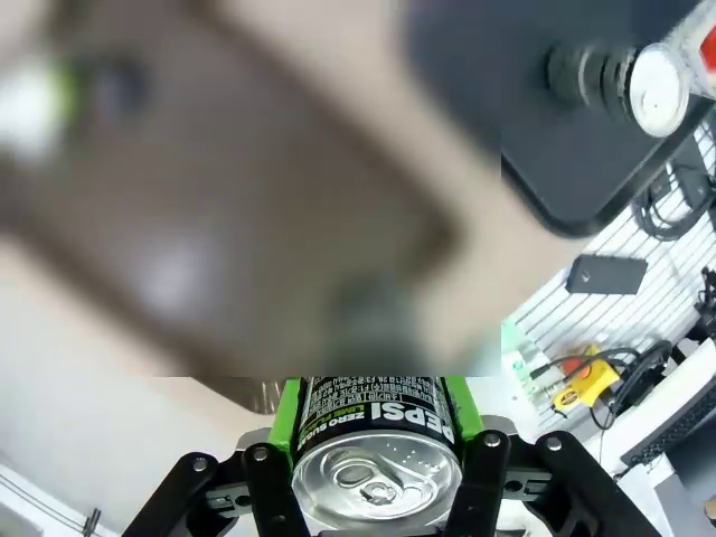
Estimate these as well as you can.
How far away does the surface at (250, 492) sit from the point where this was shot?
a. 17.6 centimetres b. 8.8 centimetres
b. 8.8 centimetres
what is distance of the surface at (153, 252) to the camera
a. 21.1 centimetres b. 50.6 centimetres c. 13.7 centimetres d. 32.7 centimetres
d. 32.7 centimetres
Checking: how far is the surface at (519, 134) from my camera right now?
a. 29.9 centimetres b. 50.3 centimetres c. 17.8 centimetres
a. 29.9 centimetres
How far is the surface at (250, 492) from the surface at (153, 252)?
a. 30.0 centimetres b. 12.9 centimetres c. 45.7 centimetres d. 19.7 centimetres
a. 30.0 centimetres
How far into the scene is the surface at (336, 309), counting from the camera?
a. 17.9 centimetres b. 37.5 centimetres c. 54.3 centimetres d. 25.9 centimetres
b. 37.5 centimetres
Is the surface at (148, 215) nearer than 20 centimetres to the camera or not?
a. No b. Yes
a. No
